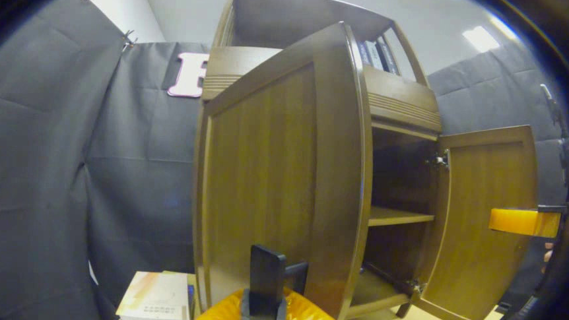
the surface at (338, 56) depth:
131mm
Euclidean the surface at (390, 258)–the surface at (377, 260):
85mm
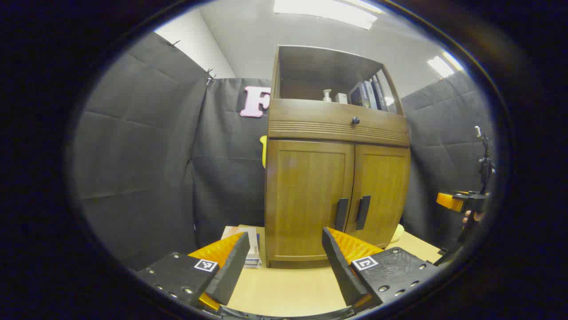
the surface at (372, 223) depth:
405mm
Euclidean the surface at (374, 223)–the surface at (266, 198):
420mm
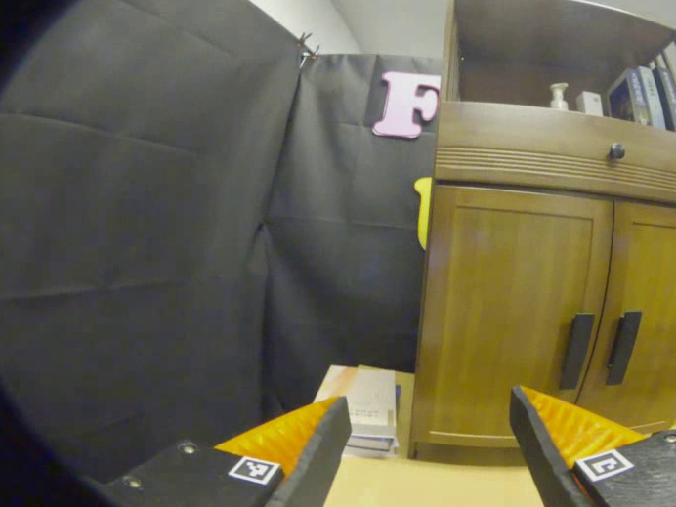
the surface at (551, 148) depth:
413mm
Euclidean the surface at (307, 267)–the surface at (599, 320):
953mm
